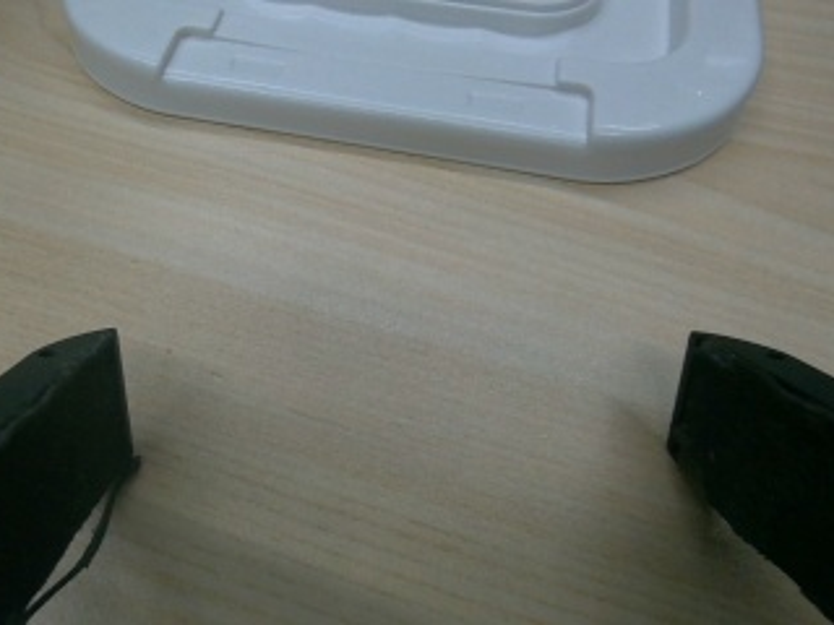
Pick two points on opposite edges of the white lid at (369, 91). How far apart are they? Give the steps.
Real size ≈ 14.4 cm
Edge pixels: (108, 91), (751, 91)
Apparent size = 751 - 108 = 643 px
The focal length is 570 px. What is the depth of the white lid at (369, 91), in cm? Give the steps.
Depth = focal length * real size / apparent size = 570 * 14.4 / 643 = 12.8 cm
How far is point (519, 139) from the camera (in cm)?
11.9
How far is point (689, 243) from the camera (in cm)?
11.7
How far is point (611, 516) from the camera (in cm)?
9.2
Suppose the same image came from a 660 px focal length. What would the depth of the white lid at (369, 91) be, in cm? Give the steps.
Depth = focal length * real size / apparent size = 660 * 14.4 / 643 = 14.8 cm
